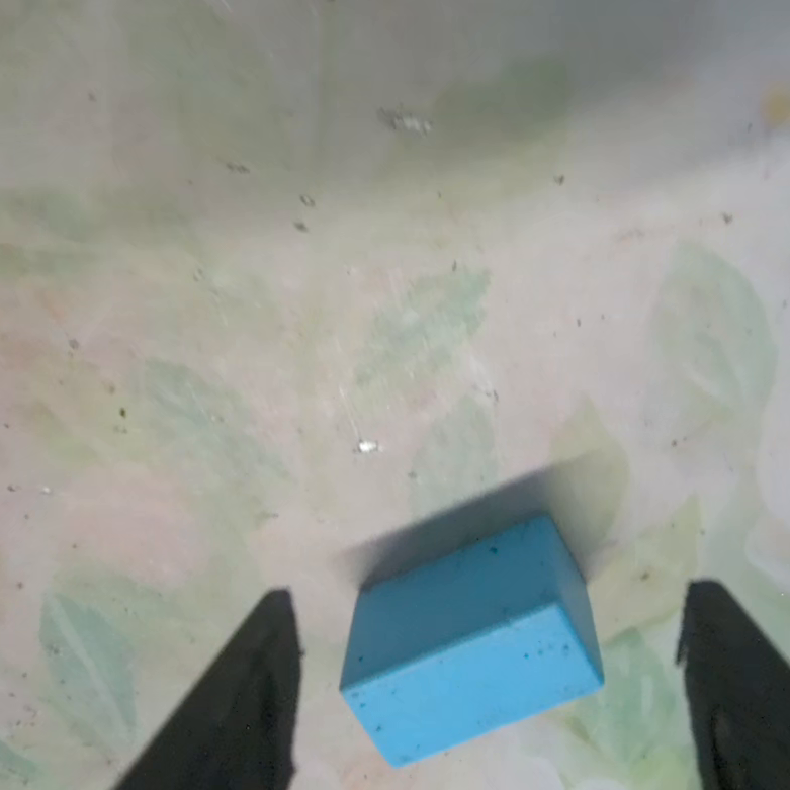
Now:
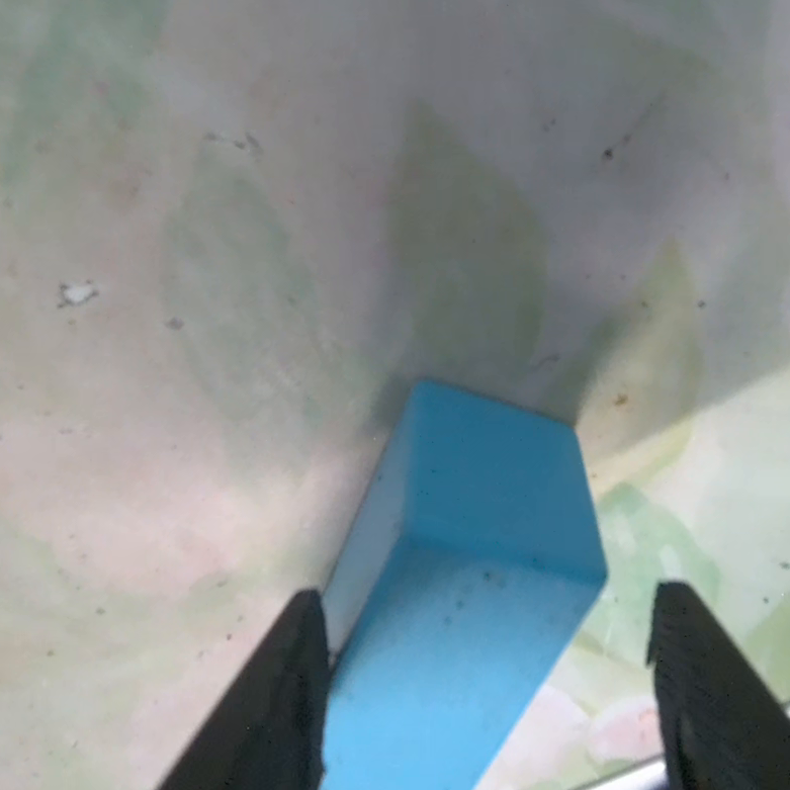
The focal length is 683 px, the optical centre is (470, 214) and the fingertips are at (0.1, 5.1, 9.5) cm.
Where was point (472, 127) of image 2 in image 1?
[608, 414]
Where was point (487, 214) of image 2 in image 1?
[602, 458]
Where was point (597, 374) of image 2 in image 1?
[636, 558]
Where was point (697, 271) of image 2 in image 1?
[704, 514]
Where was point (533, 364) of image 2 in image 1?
[602, 544]
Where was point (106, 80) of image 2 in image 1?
[434, 349]
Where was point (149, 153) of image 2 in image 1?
[440, 387]
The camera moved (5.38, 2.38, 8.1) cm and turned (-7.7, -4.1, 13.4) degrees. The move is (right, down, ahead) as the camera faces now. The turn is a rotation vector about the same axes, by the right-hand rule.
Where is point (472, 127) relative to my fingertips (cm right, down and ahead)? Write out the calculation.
In image 1: (608, 414)
Lens distortion: small
With the camera's turn undone = (608, 414) rotated by (7.7, 4.1, -13.4) degrees = (687, 279)
Shift in x = 687 - 472 = 215 px
Pixels from centre = 687 - 470 = 217 px
Depth = (focal length * move right - pixels from centre * move ahead) / shift = (683 * 5.38 - 217 * 8.1) / 215 = (3674.54 - 1757.7) / 215 = 1916.84 / 215 = 8.9 cm
Right of the camera = (x - centre x) * depth / focal length = (472 - 470) * 8.9 / 683 = 0.0 cm
Down from the camera = (y - centre y) * depth / focal length = (127 - 214) * 8.9 / 683 = -1.1 cm
Offset = (right, down, depth) - fingertips = (0.0, -1.1, 8.9) - (0.1, 5.1, 9.5) = (-0.1, -6.2, -0.6) cm
Between the fingers? no
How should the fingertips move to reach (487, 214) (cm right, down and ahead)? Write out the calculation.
In image 1: (602, 458)
Lens distortion: small
With the camera's turn undone = (602, 458) rotated by (7.7, 4.1, -13.4) degrees = (690, 321)
Shift in x = 690 - 487 = 203 px
Pixels from centre = 690 - 470 = 220 px
Depth = (focal length * move right - pixels from centre * move ahead) / shift = (683 * 5.38 - 220 * 8.1) / 203 = (3674.54 - 1782) / 203 = 1892.54 / 203 = 9.3 cm
Right of the camera = (x - centre x) * depth / focal length = (487 - 470) * 9.3 / 683 = 0.2 cm
Down from the camera = (y - centre y) * depth / focal length = (214 - 214) * 9.3 / 683 = 0.0 cm
Offset = (right, down, depth) - fingertips = (0.2, 0.0, 9.3) - (0.1, 5.1, 9.5) = (0.1, -5.1, -0.2) cm
Between the fingers? no
